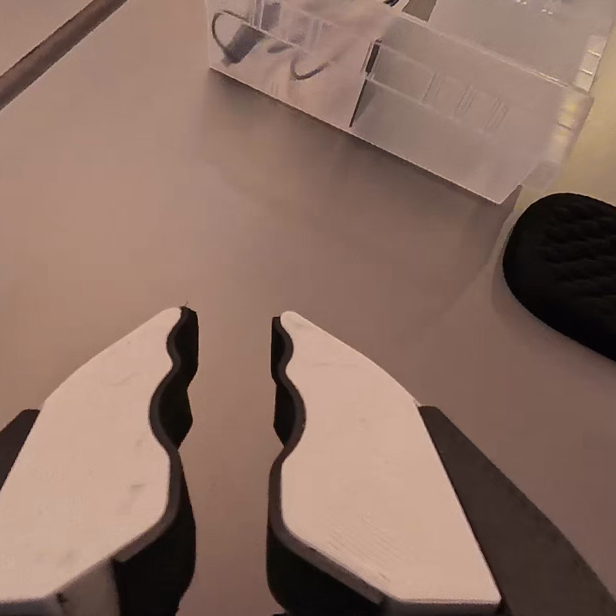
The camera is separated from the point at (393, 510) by 75 mm.
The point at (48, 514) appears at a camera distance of 67 mm.
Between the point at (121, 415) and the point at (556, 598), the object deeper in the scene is the point at (121, 415).
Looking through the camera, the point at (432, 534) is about 72 mm away.
